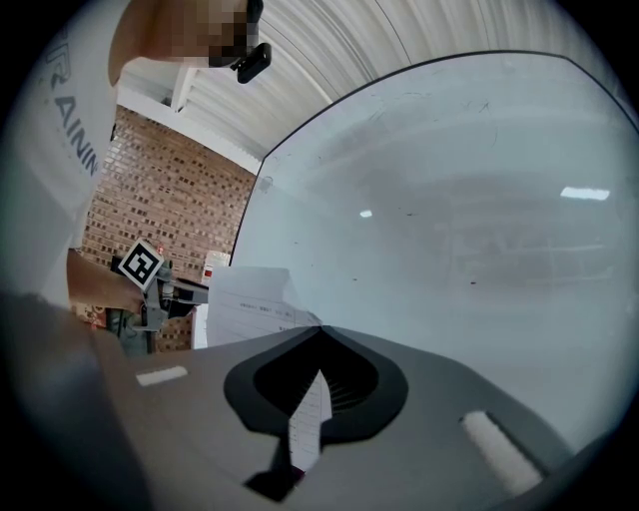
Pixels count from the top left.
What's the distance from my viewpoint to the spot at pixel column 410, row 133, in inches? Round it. Its depth is about 6 in.
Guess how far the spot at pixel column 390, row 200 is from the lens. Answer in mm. Its depth is about 166 mm.
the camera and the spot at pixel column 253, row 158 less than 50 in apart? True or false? false
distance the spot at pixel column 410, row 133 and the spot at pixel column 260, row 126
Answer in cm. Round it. Roughly 194 cm.
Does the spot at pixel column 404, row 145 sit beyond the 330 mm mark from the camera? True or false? false
